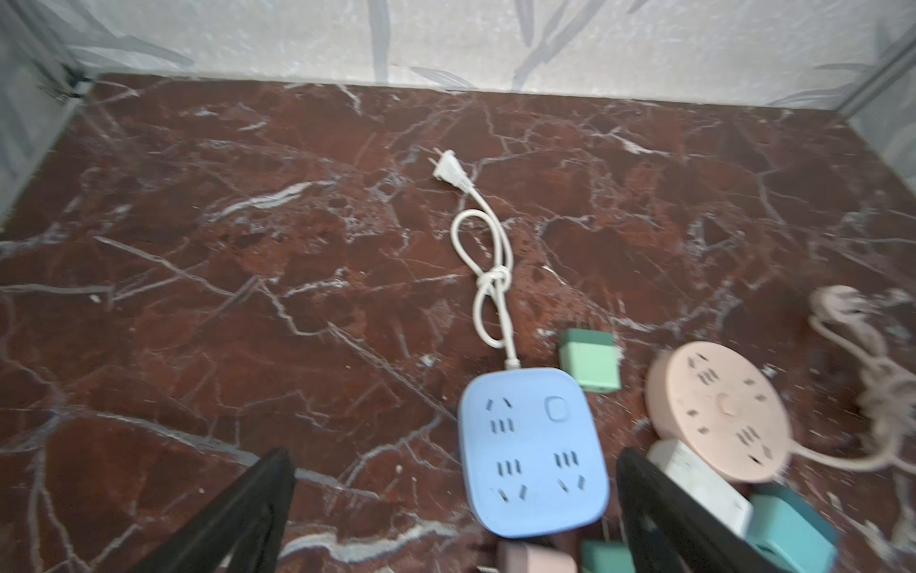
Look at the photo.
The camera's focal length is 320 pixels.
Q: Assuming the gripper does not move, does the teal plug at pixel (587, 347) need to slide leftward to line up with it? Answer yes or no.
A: yes
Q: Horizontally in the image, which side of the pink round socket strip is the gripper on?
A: left
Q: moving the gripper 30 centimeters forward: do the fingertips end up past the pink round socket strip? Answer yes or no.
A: yes
